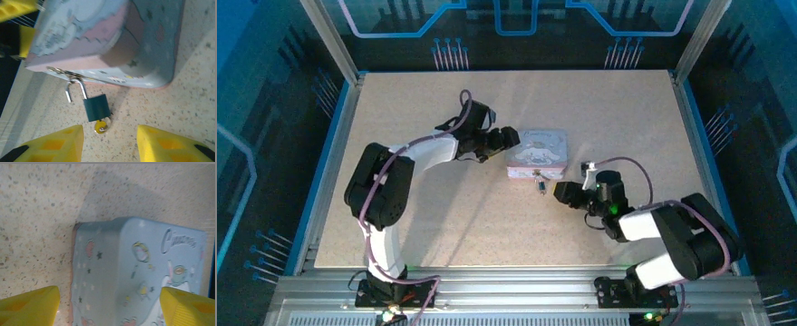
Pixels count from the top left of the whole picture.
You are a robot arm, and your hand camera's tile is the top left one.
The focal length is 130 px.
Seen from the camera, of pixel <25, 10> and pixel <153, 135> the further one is pixel <25, 10>.
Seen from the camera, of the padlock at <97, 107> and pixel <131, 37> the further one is the padlock at <97, 107>.
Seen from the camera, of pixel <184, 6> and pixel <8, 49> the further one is pixel <8, 49>.
